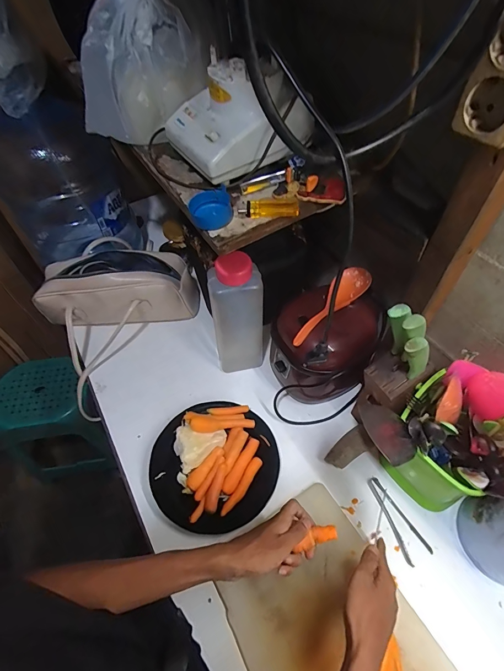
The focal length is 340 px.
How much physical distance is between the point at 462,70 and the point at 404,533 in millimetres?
617

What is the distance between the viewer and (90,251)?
813 millimetres

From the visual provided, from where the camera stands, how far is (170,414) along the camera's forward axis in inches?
28.04

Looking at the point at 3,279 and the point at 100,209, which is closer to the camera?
the point at 100,209

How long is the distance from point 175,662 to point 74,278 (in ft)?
2.177

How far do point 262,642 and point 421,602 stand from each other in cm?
24.3

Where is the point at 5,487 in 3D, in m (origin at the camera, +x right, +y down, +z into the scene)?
(-1.187, 0.731, 1.638)

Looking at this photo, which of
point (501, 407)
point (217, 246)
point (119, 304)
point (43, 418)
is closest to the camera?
point (217, 246)

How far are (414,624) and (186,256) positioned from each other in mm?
852

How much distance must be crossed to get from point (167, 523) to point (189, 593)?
4.20 inches

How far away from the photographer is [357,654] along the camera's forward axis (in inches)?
14.66

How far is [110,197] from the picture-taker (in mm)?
796

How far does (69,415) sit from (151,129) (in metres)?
0.945

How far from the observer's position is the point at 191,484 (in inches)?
23.34

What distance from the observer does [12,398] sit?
3.818 ft

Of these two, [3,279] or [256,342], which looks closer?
[256,342]

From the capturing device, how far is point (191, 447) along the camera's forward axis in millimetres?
594

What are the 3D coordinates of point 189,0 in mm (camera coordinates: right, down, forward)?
(-86, -461, 469)

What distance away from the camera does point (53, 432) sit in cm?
115.4

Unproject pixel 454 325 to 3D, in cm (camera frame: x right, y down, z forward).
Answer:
(32.5, -1.6, 54.8)

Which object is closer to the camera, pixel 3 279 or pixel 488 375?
pixel 488 375

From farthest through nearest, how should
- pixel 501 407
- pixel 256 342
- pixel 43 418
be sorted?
pixel 43 418
pixel 256 342
pixel 501 407

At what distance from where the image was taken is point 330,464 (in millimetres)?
627
